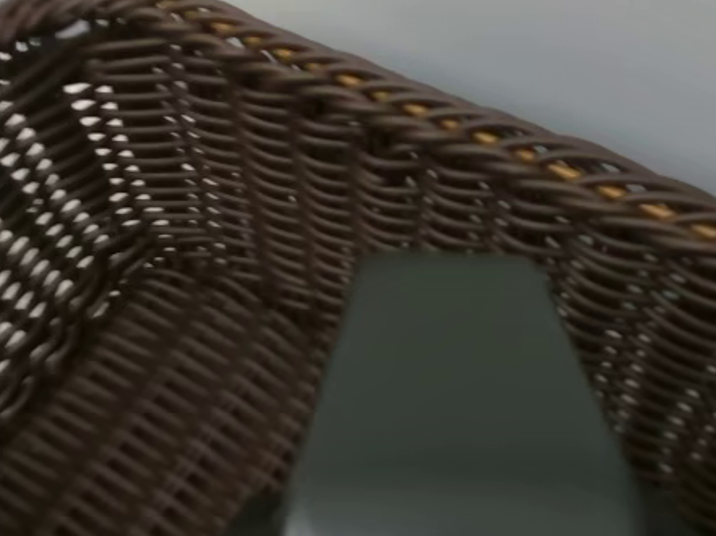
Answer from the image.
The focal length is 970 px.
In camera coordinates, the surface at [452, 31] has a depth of 29 centimetres.
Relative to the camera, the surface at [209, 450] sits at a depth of 29 centimetres.
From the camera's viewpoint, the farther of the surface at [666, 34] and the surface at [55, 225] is the surface at [55, 225].
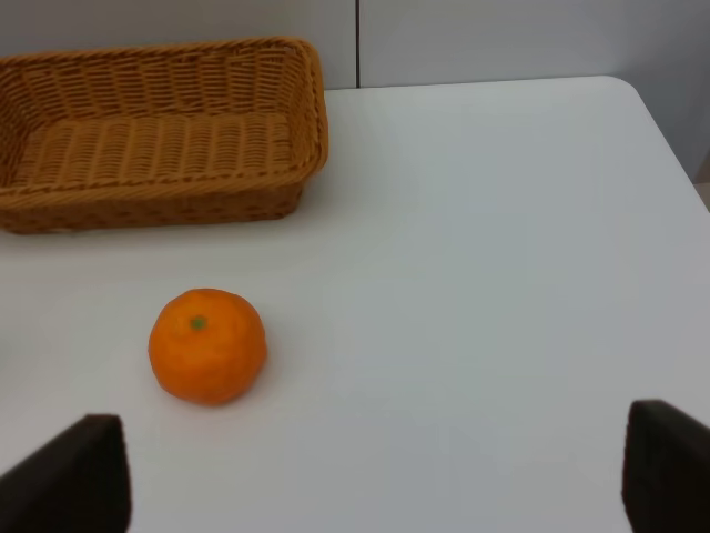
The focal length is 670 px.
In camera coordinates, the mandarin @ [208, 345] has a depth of 41 centimetres.
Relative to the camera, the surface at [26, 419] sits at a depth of 43 centimetres.
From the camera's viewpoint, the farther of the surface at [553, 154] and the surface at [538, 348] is the surface at [553, 154].
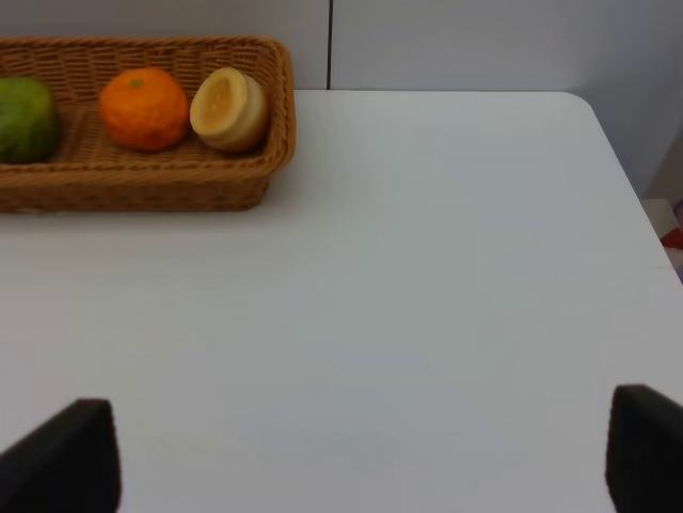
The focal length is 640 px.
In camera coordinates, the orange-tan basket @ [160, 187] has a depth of 51 centimetres.
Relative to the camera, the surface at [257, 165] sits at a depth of 49 centimetres.
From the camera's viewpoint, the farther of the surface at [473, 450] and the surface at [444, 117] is the surface at [444, 117].
